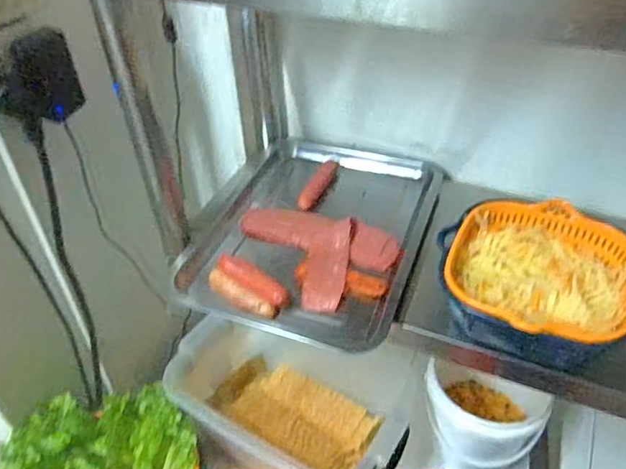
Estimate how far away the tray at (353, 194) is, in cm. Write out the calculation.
Endpoints: (194, 220), (410, 278)
Physical span ≈ 28.8 cm
Span in pixels = sqrt((410 - 194)^2 + (278 - 220)^2) = 224 px
Focal length ≈ 540 px
Distance from the camera = focal length * physical span / span in pixels = 540 * 28.8 / 224 = 69.4 cm
